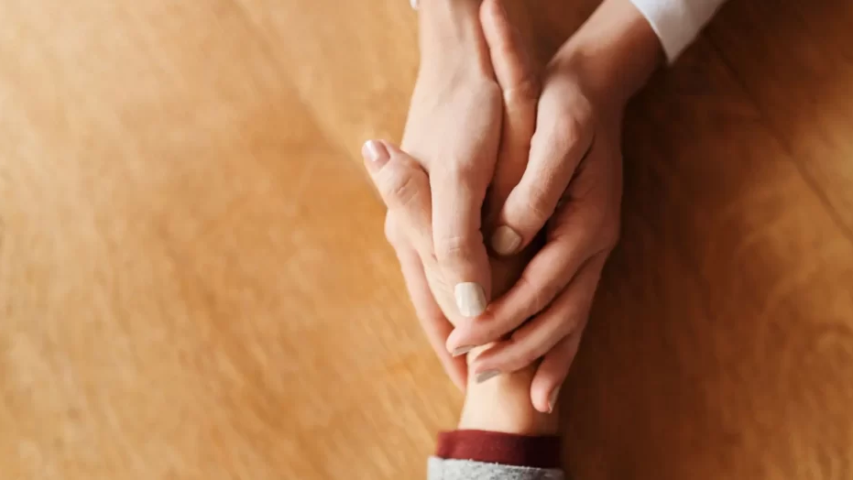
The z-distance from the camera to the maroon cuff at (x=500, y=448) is 0.541m.
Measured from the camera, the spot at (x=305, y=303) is 0.598m away.
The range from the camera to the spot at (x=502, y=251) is 0.525m.
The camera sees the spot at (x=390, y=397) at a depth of 0.582m.
